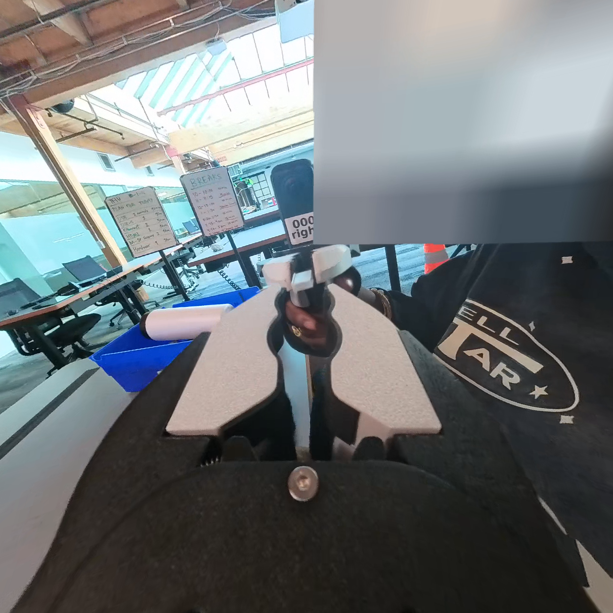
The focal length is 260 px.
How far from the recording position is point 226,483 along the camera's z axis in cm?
4.9

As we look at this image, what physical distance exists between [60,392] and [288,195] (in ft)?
2.498

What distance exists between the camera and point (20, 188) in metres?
4.335

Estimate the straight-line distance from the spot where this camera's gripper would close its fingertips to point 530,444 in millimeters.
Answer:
179

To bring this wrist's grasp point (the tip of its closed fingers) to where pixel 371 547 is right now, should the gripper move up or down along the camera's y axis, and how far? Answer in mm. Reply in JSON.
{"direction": "down", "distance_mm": 49}

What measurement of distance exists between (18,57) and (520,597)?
5.600 metres

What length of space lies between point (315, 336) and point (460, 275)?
8.65 inches

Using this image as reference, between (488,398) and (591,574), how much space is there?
0.100 metres

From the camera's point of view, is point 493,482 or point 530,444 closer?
point 493,482

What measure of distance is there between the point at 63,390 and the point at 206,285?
12.890 feet

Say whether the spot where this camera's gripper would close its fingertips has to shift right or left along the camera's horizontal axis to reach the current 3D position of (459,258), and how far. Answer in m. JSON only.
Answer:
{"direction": "right", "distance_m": 0.216}

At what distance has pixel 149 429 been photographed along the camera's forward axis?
63 millimetres

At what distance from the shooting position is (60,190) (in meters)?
4.894

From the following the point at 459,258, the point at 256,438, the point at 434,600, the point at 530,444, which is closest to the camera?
the point at 434,600

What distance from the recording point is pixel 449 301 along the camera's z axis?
329 mm

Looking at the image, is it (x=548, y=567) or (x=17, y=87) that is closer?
(x=548, y=567)

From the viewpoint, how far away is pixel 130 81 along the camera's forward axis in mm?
4542

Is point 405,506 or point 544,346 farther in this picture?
point 544,346

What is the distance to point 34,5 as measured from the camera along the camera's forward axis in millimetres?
2405

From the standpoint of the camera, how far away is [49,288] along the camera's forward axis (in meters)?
4.345

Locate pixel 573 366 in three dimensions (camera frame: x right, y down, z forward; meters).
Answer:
(0.171, 0.038, 0.164)

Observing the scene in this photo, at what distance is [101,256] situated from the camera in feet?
16.374

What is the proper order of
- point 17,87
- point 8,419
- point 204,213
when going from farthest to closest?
point 17,87 > point 204,213 > point 8,419

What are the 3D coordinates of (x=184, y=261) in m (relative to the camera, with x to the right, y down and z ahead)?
(-2.194, -0.806, 4.620)

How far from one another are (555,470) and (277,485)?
0.632 ft

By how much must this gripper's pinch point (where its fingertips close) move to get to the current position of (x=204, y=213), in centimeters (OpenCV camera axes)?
(-55.9, -50.5, 127.3)

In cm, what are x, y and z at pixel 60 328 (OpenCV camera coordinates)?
(-240.0, 21.3, 250.6)
